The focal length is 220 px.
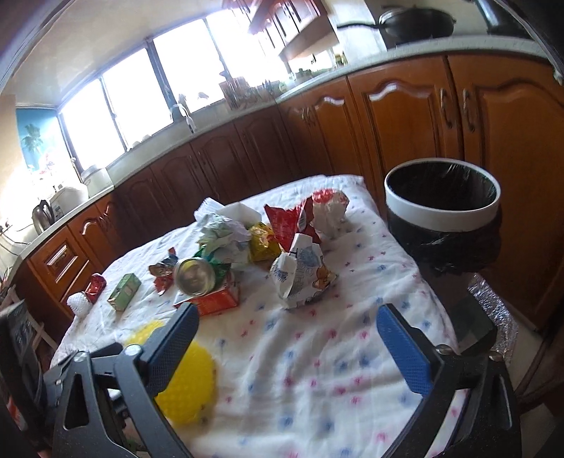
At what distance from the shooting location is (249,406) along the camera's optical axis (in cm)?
13.9

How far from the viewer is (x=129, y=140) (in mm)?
1639

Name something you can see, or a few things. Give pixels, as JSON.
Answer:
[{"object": "bin", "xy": [442, 208]}]

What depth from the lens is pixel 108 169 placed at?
1.596 metres

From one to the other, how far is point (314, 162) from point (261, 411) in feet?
4.686

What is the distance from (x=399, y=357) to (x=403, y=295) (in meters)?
0.113

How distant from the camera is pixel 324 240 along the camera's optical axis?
11.46 inches

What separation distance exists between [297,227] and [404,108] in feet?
1.925

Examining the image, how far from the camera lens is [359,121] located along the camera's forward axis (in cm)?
74.9

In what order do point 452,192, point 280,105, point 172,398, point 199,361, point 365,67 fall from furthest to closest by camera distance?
1. point 280,105
2. point 365,67
3. point 452,192
4. point 199,361
5. point 172,398

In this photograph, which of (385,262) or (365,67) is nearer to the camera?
(385,262)

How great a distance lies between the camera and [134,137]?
164.8 cm

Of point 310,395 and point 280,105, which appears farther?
point 280,105

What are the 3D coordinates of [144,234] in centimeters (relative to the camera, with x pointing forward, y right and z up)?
(147.7, -113.7, 6.1)

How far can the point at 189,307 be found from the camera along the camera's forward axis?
0.102 metres

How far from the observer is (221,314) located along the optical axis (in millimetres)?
244

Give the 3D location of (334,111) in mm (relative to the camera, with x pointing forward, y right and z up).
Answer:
(854, 222, 602)

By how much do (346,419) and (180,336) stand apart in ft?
0.410
